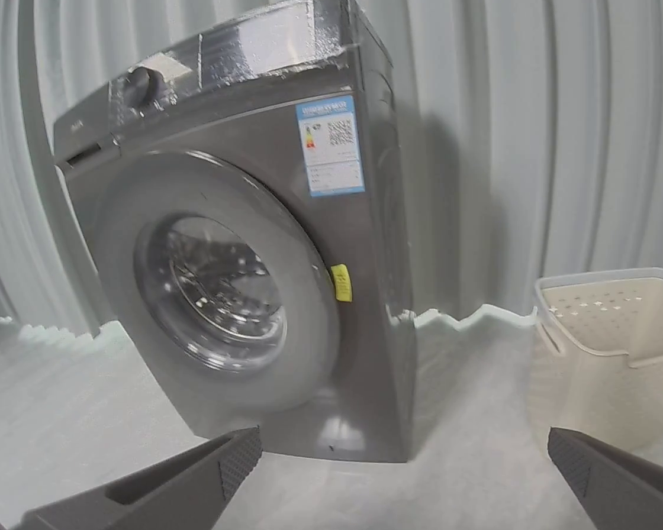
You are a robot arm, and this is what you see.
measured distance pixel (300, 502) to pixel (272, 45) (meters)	0.807
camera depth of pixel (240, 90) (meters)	0.341
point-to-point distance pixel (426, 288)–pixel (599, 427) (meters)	0.679
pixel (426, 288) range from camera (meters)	1.007
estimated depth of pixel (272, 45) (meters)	0.310
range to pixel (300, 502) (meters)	0.576
